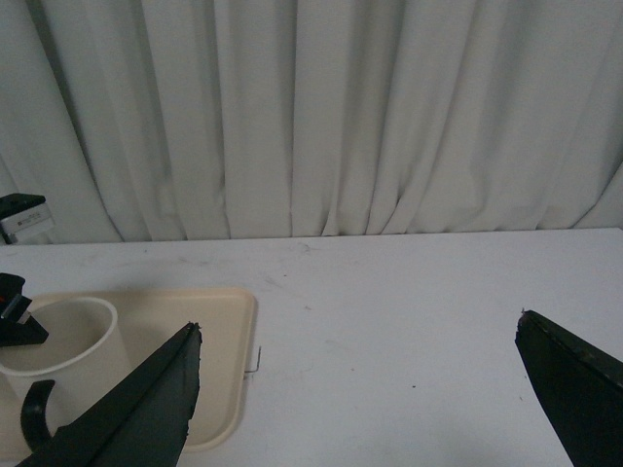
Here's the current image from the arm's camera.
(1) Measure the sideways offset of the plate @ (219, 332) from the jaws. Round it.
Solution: left by 12 centimeters
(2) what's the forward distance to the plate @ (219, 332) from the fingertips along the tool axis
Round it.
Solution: about 27 centimeters
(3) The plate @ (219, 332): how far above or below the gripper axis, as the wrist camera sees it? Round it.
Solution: down by 26 centimeters
